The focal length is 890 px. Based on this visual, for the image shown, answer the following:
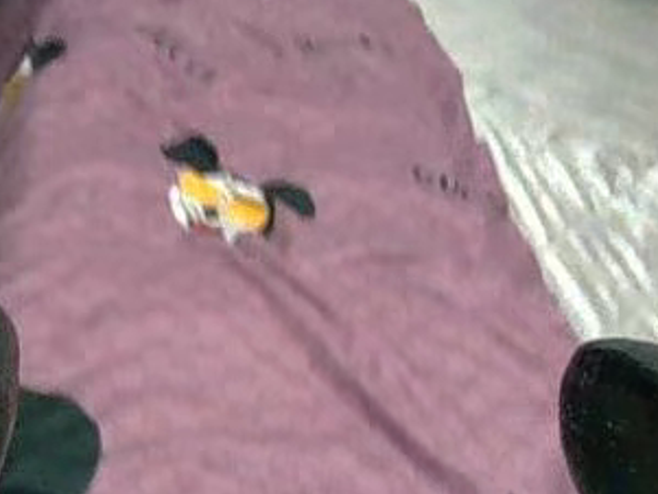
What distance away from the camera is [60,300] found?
1.831 feet

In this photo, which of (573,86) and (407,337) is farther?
(573,86)

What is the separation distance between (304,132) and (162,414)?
1.229 ft

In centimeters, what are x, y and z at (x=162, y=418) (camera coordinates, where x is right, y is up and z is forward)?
(-9.5, -9.7, 49.3)

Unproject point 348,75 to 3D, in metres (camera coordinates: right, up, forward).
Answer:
(0.017, 0.173, 0.916)

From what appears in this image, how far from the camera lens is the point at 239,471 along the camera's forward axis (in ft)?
1.56

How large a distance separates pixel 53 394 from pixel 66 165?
0.25 meters

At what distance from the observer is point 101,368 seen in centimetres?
51.5

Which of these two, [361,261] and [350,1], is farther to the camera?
[350,1]

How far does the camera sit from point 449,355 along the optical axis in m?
0.60

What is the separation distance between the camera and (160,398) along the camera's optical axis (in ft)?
1.66

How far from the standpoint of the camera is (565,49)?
1.23 metres

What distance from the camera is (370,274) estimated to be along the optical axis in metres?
0.65

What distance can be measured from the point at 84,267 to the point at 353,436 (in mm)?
217

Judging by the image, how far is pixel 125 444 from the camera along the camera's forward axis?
47.1 centimetres

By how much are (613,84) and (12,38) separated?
0.73 metres

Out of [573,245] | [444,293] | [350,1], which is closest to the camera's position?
[444,293]

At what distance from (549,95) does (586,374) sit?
102.4 centimetres

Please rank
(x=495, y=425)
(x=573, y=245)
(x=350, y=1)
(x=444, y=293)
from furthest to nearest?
(x=350, y=1)
(x=573, y=245)
(x=444, y=293)
(x=495, y=425)

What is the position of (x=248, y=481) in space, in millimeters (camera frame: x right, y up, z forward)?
(-44, -126, 470)

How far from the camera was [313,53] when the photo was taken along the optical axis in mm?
937

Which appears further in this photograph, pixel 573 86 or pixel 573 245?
pixel 573 86

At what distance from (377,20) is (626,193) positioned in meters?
0.34
